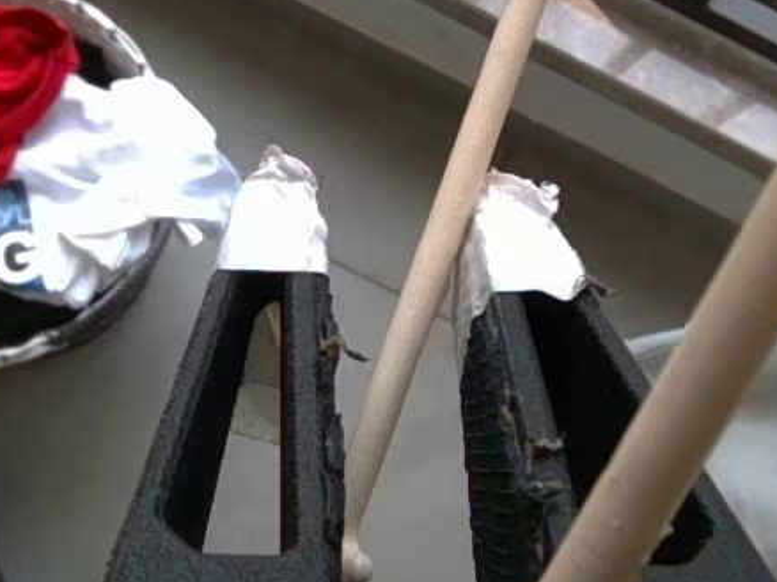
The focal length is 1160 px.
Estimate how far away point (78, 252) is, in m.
0.97
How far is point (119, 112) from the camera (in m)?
1.00
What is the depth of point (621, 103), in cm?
118.4
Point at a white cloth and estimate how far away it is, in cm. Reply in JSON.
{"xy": [117, 169], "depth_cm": 98.8}
